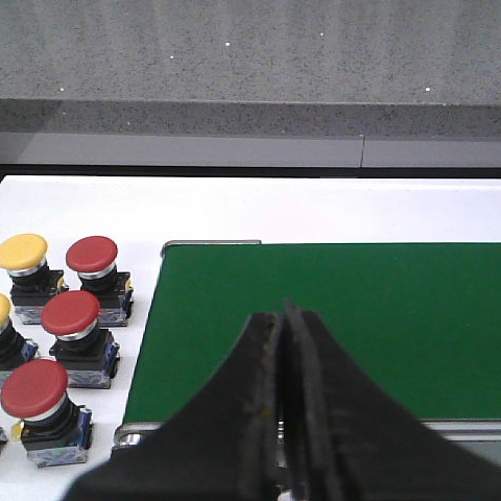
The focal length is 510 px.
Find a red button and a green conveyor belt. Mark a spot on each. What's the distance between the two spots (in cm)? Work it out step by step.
Red button: pixel (89, 255), depth ≈ 39.0 cm
Green conveyor belt: pixel (432, 317), depth ≈ 35.1 cm
Gap across the image ≈ 25.2 cm
Depth gap = 39.0 − 35.1 = 3.9 cm
Straight-line distance = √(gap across the image² + depth gap²) = √(25.2² + 3.9²) = 25.5 cm
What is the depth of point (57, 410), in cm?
31.5
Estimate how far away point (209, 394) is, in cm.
7.9
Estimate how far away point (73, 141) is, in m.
0.574
